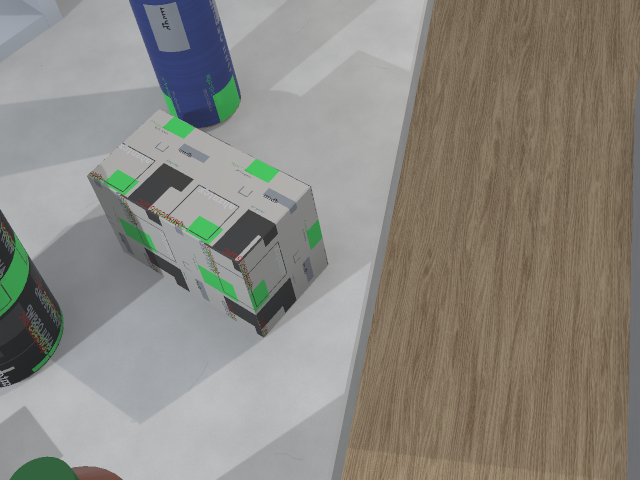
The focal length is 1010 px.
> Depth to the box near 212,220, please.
In this image, the depth of the box near 212,220 is roughly 56.3 centimeters.
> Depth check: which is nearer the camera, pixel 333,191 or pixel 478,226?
Of pixel 333,191 and pixel 478,226, the shallower in depth is pixel 333,191.
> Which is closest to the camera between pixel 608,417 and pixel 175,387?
For pixel 608,417 versus pixel 175,387, closer to the camera is pixel 175,387.
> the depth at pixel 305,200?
In camera coordinates, pixel 305,200 has a depth of 57.1 centimeters.
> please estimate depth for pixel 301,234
Pixel 301,234 is at a depth of 58.5 centimeters.
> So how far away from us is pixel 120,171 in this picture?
Pixel 120,171 lies at roughly 59.6 centimeters from the camera.
